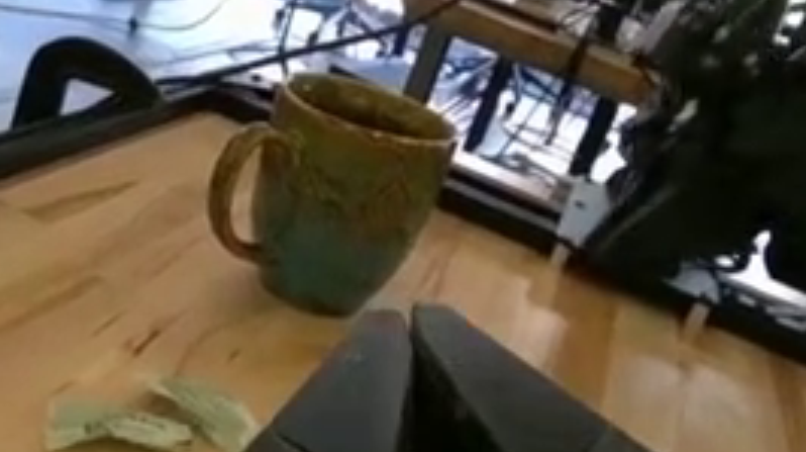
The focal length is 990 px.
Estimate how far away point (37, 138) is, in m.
0.62
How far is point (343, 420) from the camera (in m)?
0.08
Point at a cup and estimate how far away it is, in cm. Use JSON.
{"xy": [359, 144], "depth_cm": 49.3}
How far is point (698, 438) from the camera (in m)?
0.55
